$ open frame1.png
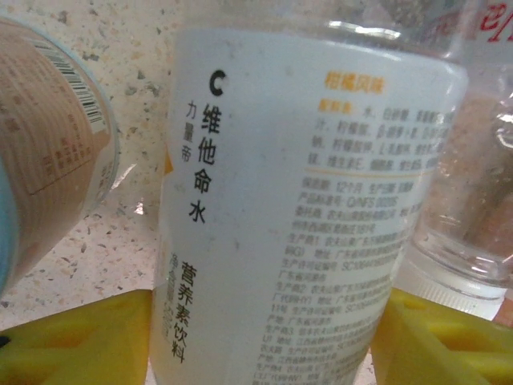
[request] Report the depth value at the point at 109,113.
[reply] Approximately 10.3 cm.
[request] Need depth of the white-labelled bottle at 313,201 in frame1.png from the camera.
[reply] Approximately 5.6 cm.
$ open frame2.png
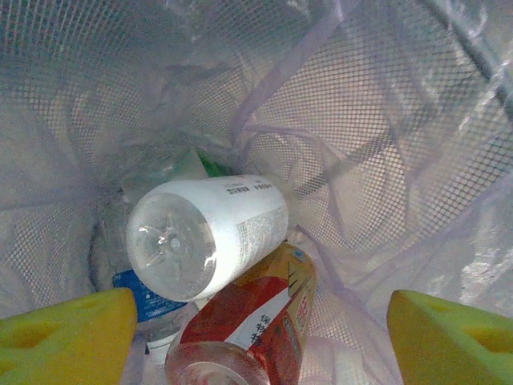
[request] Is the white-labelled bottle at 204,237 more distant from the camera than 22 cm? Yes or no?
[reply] No.
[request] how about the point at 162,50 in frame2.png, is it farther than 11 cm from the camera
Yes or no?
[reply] Yes.
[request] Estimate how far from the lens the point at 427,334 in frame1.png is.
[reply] Approximately 6.4 cm.
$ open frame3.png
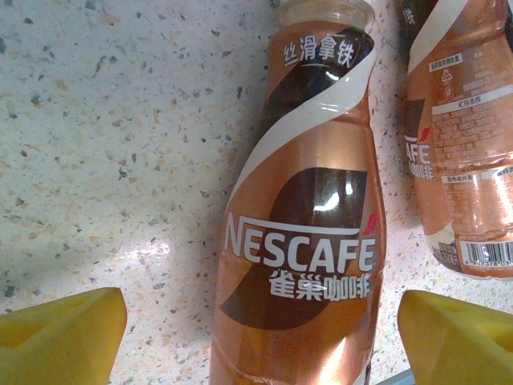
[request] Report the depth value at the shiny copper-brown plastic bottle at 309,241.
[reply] Approximately 8.7 cm.
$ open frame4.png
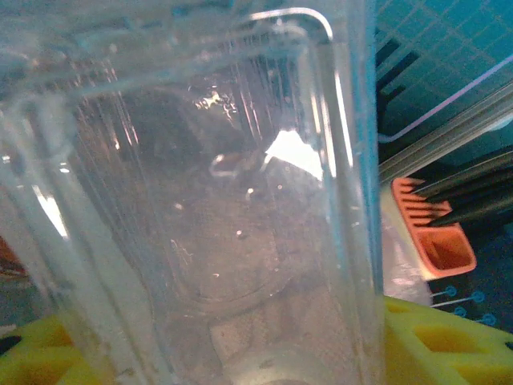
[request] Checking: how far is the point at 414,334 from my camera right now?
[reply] Approximately 6.3 cm.
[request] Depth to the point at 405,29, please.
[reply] Approximately 35.3 cm.
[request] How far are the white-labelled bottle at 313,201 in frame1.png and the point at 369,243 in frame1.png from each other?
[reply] Approximately 1.6 cm.
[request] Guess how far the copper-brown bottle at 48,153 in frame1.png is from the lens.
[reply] Approximately 6.7 cm.
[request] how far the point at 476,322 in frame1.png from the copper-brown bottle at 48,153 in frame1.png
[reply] Approximately 10.2 cm.
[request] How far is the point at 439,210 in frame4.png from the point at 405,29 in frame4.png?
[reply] Approximately 23.7 cm.
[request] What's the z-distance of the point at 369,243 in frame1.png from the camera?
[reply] Approximately 6.2 cm.
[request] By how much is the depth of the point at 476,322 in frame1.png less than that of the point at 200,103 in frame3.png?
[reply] 4.4 cm.
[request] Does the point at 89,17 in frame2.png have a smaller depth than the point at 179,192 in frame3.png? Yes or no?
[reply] No.
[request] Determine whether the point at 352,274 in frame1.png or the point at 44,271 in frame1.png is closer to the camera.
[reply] The point at 352,274 in frame1.png.
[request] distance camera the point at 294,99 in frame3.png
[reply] Approximately 9.4 cm.
